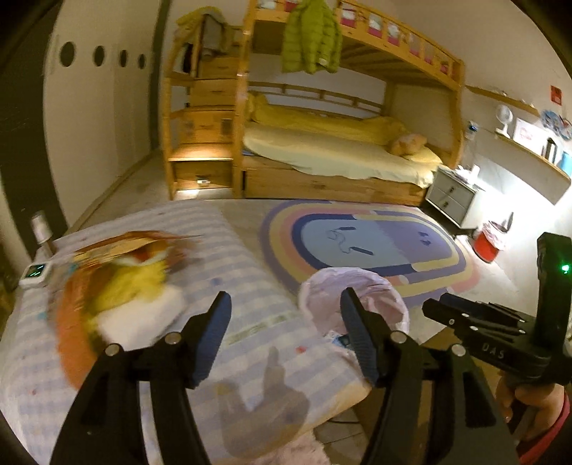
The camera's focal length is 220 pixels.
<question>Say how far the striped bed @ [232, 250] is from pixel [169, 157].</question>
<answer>114.1 cm</answer>
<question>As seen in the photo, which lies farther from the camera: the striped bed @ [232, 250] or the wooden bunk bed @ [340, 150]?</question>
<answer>The wooden bunk bed lies farther out.</answer>
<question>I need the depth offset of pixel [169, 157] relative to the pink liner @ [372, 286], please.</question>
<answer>Roughly 59.1 cm.</answer>
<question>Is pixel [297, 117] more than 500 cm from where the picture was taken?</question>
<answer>No.</answer>
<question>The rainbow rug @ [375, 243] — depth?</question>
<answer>Maybe 115.3 cm.</answer>
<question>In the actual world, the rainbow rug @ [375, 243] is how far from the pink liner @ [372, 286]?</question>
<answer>I'd say 66.9 cm.</answer>
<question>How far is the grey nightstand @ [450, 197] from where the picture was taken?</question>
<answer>It's 131.6 cm away.</answer>
